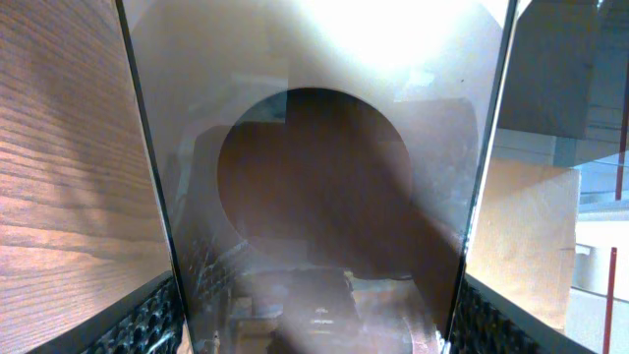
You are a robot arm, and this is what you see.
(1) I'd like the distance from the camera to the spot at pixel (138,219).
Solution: The spot at pixel (138,219) sits about 34.0 cm away.
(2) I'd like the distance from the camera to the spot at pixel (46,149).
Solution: The spot at pixel (46,149) sits about 23.0 cm away.
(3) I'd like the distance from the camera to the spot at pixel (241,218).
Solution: The spot at pixel (241,218) sits about 8.1 cm away.
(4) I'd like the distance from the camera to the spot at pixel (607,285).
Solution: The spot at pixel (607,285) sits about 236.1 cm away.
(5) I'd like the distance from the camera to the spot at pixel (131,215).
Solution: The spot at pixel (131,215) sits about 32.8 cm away.
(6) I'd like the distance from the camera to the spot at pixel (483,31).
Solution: The spot at pixel (483,31) sits about 6.4 cm away.
